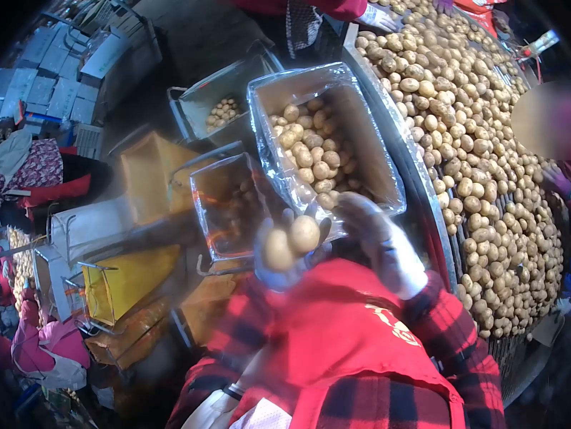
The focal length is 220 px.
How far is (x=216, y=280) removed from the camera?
706mm

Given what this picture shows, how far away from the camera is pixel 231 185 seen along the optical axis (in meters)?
1.115

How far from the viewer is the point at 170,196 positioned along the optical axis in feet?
1.970

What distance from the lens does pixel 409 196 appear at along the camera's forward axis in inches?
21.32

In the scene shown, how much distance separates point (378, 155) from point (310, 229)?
0.992 ft

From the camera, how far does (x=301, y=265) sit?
374 millimetres

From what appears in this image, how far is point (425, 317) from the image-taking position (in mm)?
242

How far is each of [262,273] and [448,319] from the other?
0.323 m

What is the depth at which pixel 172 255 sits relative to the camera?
127.2cm

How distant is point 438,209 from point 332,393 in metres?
0.459

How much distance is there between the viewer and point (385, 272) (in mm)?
279

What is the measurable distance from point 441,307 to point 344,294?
0.181 metres

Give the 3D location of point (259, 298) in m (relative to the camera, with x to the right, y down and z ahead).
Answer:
(-0.046, 0.144, 0.359)

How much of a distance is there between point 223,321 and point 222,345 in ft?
0.152

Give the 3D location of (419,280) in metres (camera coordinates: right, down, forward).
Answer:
(0.183, 0.085, 0.250)

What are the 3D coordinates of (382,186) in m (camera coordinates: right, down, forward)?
(0.245, -0.076, 0.520)

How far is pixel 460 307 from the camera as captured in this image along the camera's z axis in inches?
9.10
